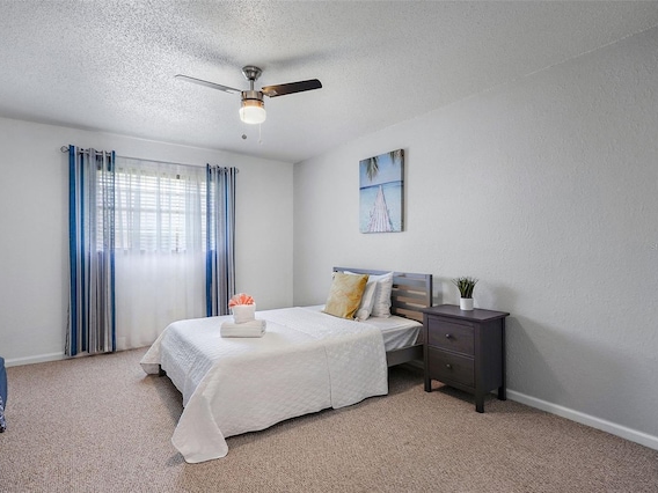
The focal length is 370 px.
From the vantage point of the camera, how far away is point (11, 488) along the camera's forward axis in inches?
73.6

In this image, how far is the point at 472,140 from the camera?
330 centimetres

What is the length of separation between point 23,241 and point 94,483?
3.08 metres

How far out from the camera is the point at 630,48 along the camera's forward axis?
2.40 metres

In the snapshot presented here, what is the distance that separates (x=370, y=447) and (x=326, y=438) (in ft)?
0.98

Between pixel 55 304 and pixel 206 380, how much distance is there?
9.34 ft

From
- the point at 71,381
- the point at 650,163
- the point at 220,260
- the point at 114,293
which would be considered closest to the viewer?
the point at 650,163

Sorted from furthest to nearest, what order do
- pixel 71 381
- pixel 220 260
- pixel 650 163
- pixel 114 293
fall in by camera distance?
1. pixel 220 260
2. pixel 114 293
3. pixel 71 381
4. pixel 650 163

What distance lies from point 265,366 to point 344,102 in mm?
2419

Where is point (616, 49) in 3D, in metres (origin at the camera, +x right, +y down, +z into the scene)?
(1.89, -1.30, 2.45)

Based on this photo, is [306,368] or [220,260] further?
[220,260]

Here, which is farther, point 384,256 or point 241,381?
point 384,256

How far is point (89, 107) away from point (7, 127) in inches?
44.2

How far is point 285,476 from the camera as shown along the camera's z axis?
2012mm

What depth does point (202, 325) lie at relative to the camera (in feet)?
10.8

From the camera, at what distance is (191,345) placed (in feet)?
9.05

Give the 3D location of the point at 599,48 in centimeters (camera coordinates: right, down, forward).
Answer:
(183, -135, 252)

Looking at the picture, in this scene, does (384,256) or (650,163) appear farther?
(384,256)

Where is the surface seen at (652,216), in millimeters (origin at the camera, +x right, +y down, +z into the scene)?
(1998, -182, 2303)

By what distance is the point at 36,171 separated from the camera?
3912 mm

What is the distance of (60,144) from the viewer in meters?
4.03

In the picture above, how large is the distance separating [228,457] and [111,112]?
11.0 feet

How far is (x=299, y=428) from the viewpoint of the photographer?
2531 millimetres
